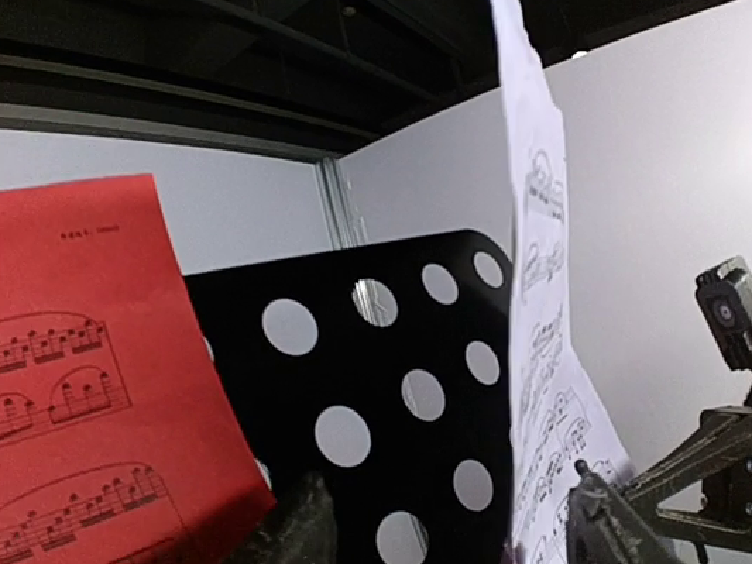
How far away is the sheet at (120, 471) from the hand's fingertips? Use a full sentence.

The sheet at (120, 471) lies roughly 0.084 m from the fingertips.

